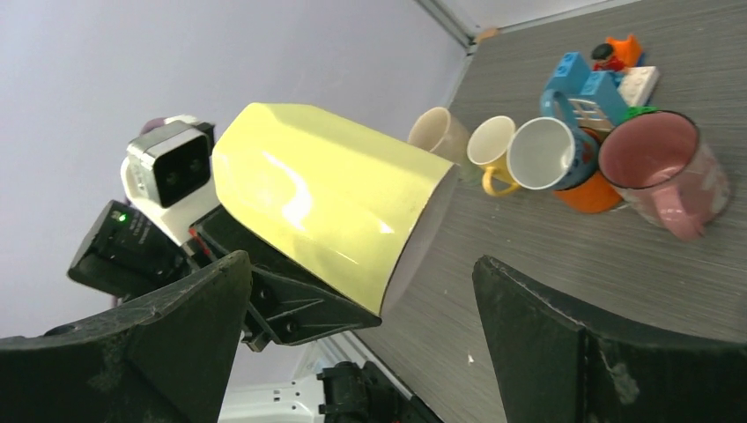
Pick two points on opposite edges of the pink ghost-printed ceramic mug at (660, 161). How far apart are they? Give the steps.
Physical size ~ 13.6 cm
Edges: (622, 123), (714, 216)
Size in pixels = sqrt((714 - 622)**2 + (216 - 123)**2) = 131 px
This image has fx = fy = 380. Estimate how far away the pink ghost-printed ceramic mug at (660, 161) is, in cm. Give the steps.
Depth = focal length * physical size / size in pixels = 380 * 13.6 / 131 = 39.5 cm
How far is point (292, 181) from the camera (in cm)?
16.4
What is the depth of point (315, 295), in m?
0.228
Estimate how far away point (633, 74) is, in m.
0.504
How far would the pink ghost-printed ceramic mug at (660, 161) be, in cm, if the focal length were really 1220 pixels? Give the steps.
Depth = focal length * physical size / size in pixels = 1220 * 13.6 / 131 = 126.7 cm
